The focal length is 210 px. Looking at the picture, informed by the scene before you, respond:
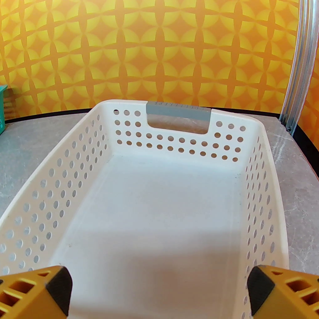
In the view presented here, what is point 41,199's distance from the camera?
168 millimetres

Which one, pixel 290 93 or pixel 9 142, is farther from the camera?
pixel 290 93

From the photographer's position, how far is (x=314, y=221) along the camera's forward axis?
0.21 metres

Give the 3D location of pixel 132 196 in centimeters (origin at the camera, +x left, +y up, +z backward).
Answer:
(3.2, -4.4, -24.3)

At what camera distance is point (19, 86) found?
399mm

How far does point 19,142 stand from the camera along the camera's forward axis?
1.154 feet

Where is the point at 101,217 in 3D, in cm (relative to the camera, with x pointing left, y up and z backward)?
(6.4, -6.4, -22.1)

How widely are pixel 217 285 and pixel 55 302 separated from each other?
0.485 feet

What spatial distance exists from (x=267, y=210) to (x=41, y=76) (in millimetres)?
491

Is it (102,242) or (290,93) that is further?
(290,93)

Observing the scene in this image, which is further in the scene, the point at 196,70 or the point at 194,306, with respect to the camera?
the point at 196,70

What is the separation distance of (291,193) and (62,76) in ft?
1.59

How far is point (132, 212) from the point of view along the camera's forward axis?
0.742ft

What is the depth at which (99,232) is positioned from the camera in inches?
8.12

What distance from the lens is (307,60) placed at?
1.020 ft

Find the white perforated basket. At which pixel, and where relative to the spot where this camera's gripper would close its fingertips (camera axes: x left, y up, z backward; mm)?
(62, 186), offset (101, 26, -111)

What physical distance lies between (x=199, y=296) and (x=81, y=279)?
112 millimetres

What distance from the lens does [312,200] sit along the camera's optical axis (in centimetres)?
23.4
